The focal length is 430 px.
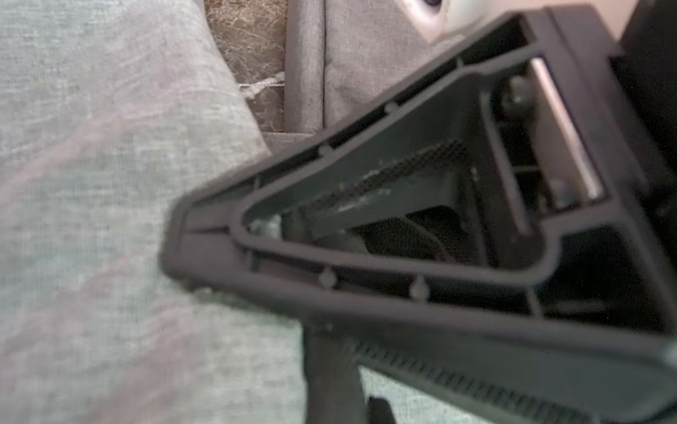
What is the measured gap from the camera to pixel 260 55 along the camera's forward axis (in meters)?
0.255

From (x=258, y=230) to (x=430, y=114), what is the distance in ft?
0.127

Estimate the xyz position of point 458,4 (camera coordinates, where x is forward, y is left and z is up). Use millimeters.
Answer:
(120, -35, 57)

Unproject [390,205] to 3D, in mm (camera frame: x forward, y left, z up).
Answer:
(95, -12, 2)

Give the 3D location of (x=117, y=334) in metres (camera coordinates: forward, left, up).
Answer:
(0.080, 0.039, -0.020)

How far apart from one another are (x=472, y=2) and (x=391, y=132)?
66mm

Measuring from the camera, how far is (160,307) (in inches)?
3.16

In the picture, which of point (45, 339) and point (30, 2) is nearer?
point (45, 339)

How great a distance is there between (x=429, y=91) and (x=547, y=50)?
0.021 metres

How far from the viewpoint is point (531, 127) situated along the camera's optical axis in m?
0.069

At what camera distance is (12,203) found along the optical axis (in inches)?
3.82

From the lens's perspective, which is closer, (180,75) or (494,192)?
(494,192)

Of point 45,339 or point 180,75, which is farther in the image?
point 180,75

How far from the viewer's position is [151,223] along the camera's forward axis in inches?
3.61

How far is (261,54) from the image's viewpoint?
0.255 m

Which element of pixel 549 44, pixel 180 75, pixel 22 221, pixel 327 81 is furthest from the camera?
pixel 327 81

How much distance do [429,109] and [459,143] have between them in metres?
0.011

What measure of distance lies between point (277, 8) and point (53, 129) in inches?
7.57

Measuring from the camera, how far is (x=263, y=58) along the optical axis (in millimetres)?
255

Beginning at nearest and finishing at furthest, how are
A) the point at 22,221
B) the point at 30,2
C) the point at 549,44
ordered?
the point at 549,44
the point at 22,221
the point at 30,2

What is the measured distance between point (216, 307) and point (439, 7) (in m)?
0.107

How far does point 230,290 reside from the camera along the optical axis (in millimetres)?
71

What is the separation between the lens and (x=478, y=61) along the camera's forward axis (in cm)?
7.8
